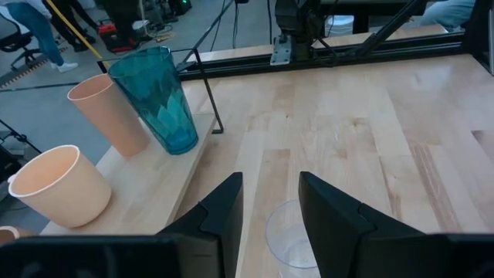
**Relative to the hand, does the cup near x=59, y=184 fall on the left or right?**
Left

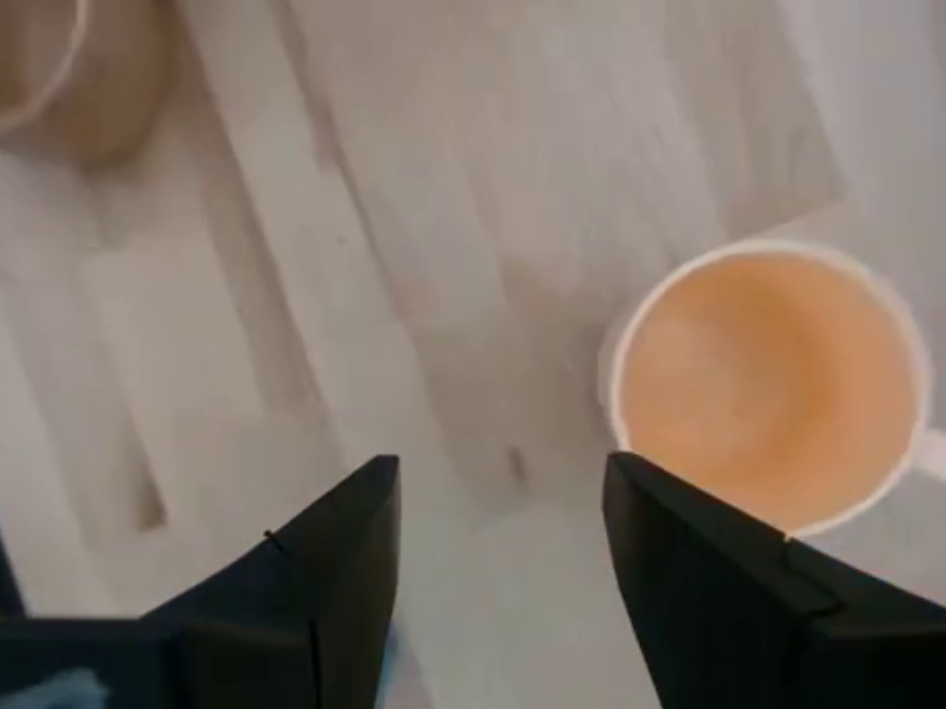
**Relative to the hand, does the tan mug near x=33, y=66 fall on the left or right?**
Left

